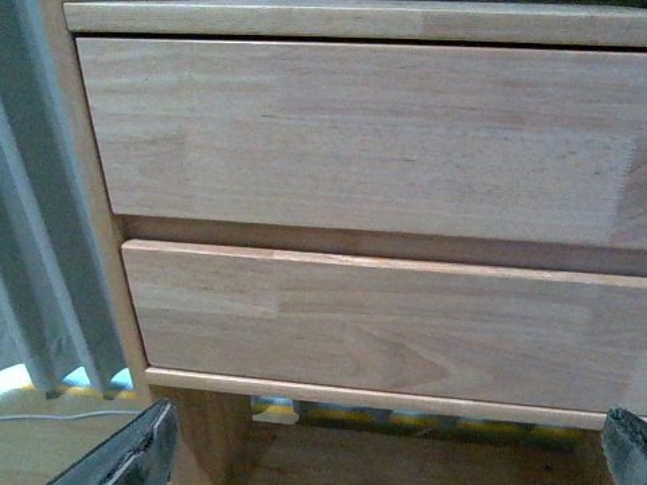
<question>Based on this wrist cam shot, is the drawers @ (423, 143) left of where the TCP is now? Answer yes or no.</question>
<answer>no</answer>
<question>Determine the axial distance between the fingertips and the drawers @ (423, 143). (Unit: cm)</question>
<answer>29</answer>
